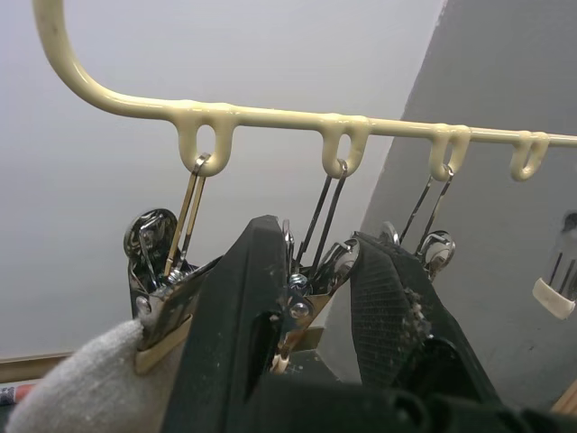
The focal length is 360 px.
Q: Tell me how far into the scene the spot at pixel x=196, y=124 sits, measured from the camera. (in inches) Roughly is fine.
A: 4
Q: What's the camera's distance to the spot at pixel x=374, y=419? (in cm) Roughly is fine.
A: 4
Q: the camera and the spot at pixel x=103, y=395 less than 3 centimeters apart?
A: no
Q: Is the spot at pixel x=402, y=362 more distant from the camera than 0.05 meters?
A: yes
